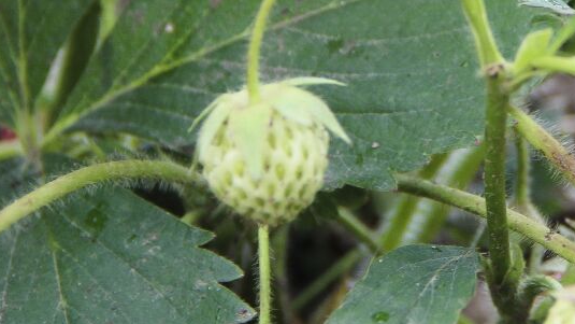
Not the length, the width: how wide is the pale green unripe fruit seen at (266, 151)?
Around 1.6 centimetres, I'd say.
